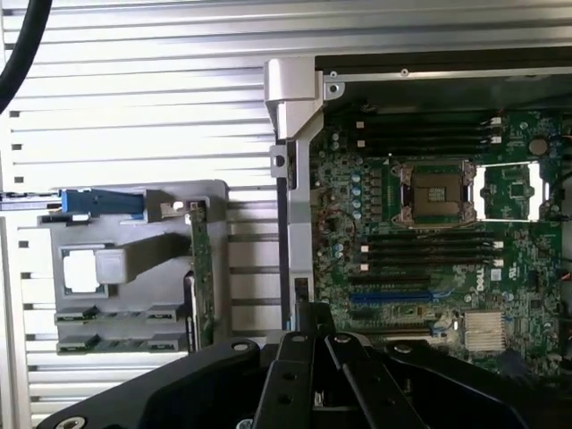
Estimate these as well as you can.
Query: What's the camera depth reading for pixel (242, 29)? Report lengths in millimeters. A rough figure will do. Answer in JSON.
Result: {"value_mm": 411}
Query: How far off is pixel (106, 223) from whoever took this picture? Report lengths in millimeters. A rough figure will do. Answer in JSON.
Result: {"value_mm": 424}
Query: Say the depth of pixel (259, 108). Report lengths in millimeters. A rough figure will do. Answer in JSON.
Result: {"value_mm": 418}
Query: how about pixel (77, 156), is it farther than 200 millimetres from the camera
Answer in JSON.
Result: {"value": true}
